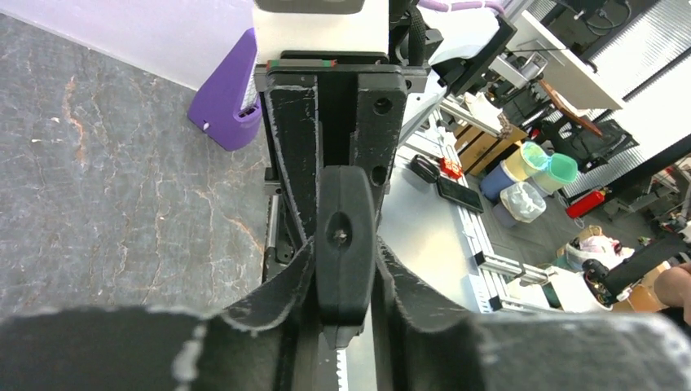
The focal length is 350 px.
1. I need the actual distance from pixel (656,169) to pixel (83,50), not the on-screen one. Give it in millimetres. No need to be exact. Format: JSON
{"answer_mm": 4623}
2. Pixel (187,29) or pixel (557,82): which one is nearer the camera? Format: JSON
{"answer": "pixel (187,29)"}
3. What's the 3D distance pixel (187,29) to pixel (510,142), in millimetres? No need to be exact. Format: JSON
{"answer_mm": 2624}
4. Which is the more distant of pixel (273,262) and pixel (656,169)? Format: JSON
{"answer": "pixel (656,169)"}
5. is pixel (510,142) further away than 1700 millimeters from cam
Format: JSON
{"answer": true}
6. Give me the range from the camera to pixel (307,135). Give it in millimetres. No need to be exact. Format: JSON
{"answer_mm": 156}
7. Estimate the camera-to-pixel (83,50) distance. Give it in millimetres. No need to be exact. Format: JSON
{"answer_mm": 592}
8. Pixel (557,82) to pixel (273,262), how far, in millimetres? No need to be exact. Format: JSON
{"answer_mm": 852}
